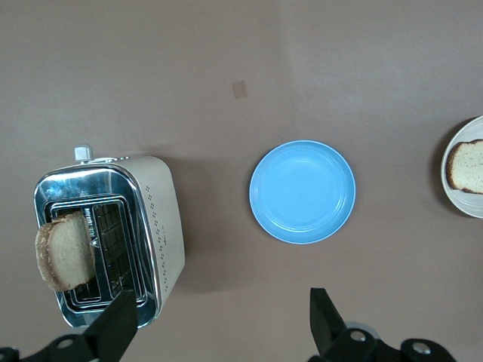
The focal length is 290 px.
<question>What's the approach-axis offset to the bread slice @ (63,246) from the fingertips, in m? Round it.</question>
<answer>Counting only the direction the gripper points, the bread slice @ (63,246) is ahead of the jaw tips by 0.21 m.</answer>
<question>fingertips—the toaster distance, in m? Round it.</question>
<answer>Measured from the fingertips, the toaster is 0.28 m away.</answer>
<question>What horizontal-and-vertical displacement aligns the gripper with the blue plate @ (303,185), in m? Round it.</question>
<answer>To aim the arm at the blue plate, jog it 0.12 m right and 0.03 m up.</answer>
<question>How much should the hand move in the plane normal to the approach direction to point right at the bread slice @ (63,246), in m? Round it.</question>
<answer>The alignment correction needed for the bread slice @ (63,246) in the tool frame is 0.23 m left and 0.04 m down.</answer>
